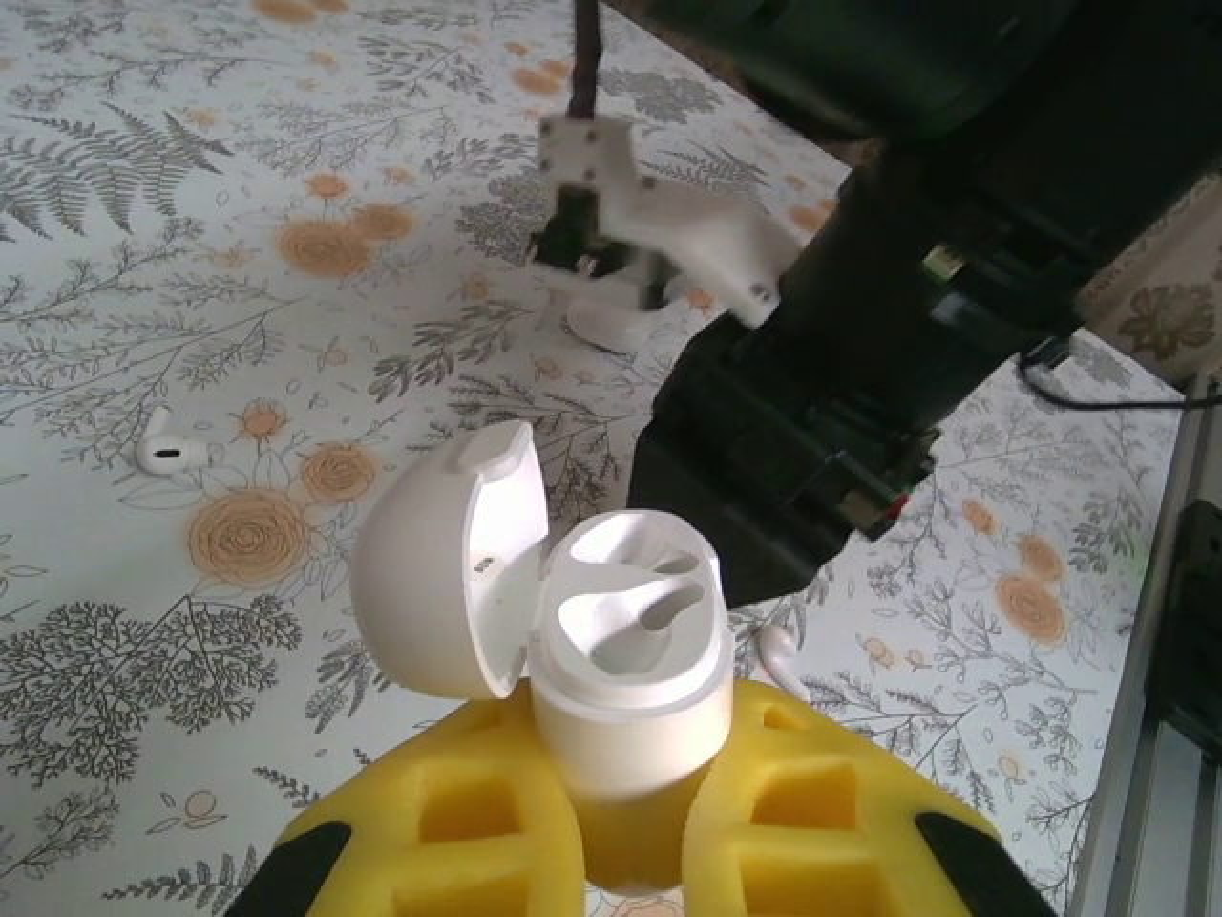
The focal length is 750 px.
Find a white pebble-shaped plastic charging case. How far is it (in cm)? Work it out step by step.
Location: (617, 619)
Endpoints: (379, 502), (730, 719)
Size in pixels = √((730 − 379)² + (719 − 502)²) = 413 px
True size ≈ 4.0 cm
Depth = focal length × true size ÷ size in pixels = 750 × 4.0 ÷ 413 = 7.3 cm
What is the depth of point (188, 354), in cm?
30.6
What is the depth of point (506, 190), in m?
0.463
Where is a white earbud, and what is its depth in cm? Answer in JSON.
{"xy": [163, 453], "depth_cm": 26.2}
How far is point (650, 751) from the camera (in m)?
0.067
